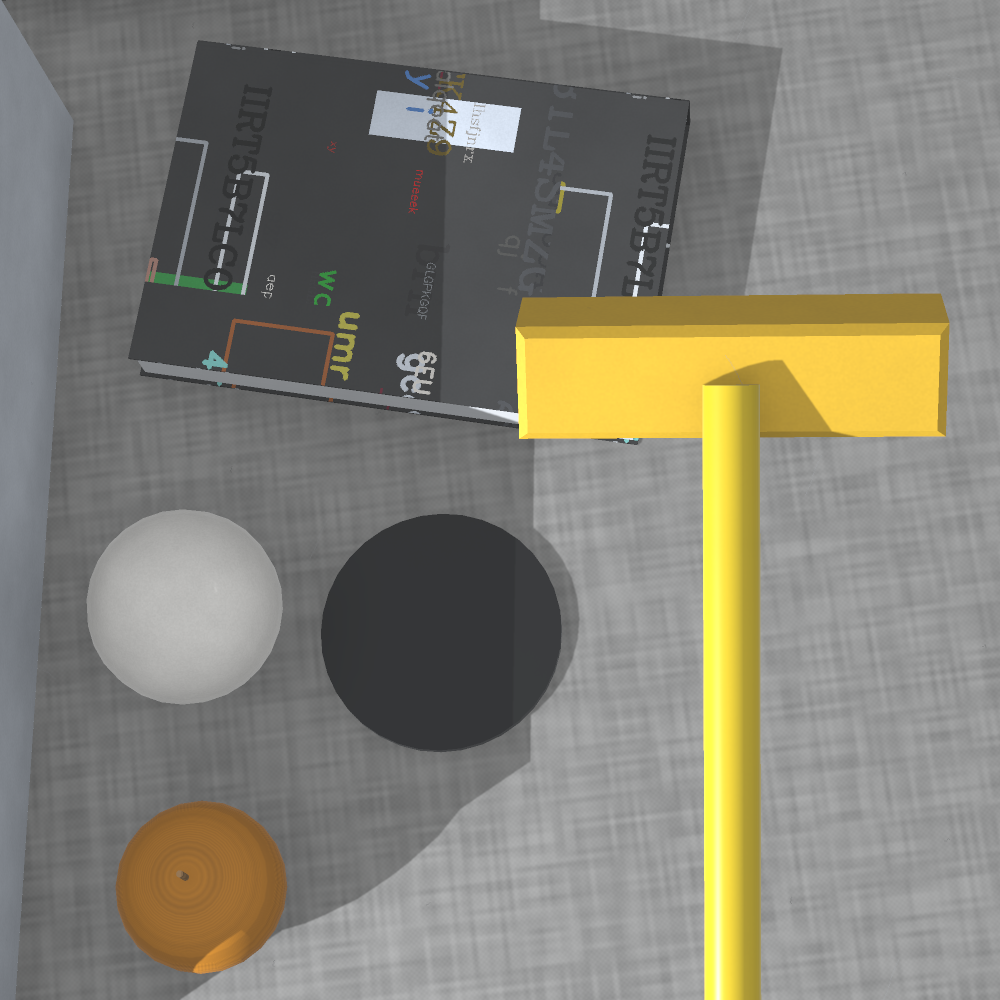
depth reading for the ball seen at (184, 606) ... 90.0 cm
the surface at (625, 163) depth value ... 98.5 cm
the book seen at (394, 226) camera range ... 98.6 cm
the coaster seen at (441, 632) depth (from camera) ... 95.9 cm
